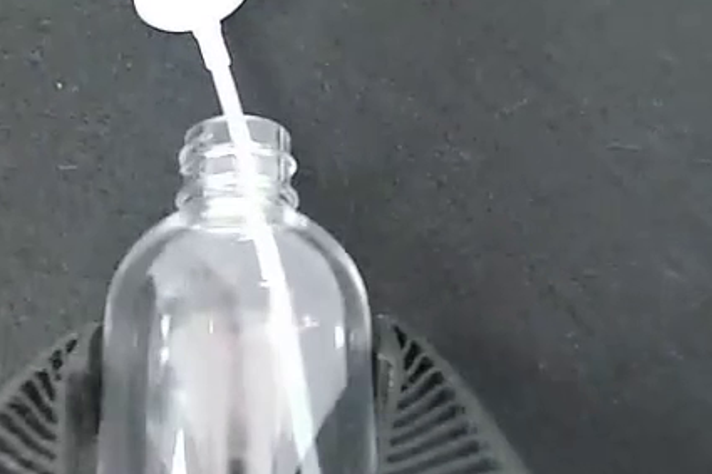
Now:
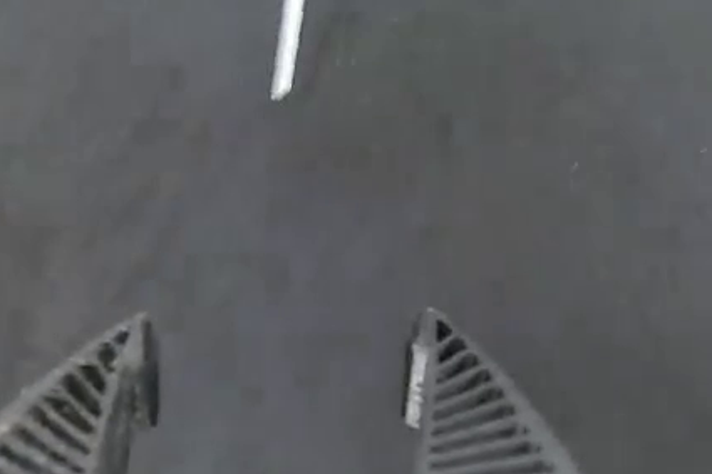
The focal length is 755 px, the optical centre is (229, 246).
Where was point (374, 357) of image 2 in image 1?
out of view
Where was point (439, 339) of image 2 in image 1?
on the gripper
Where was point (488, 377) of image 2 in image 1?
on the gripper
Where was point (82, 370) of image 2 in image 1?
on the gripper
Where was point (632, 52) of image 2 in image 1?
out of view
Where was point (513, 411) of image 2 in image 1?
on the gripper
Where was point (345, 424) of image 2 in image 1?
out of view
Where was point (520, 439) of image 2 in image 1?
on the gripper
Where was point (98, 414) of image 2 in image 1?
on the gripper
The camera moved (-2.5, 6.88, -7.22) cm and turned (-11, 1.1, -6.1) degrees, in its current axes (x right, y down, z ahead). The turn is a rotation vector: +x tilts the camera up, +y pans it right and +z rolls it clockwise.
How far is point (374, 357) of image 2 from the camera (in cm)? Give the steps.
In image 1: out of view, so can't triangulate
Estimated depth: about 19.9 cm
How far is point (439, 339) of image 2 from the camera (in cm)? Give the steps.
In image 1: it moves with the camera, so can't triangulate
Estimated depth: about 12.1 cm
